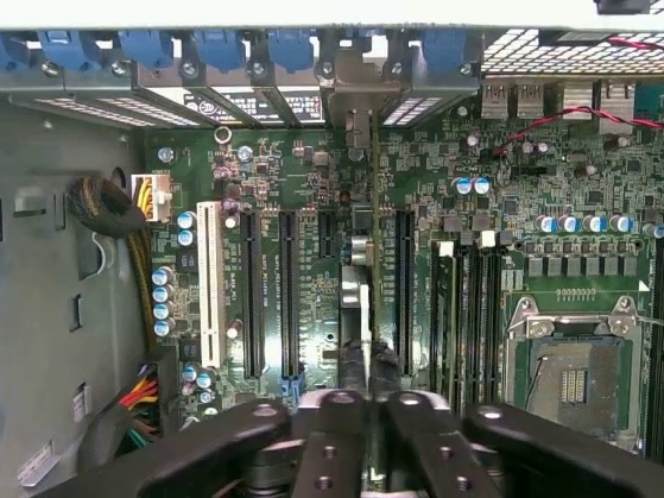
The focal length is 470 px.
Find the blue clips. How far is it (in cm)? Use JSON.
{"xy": [221, 45], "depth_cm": 12.4}
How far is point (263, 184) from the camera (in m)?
0.248
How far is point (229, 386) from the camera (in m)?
0.255
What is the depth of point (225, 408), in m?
0.256
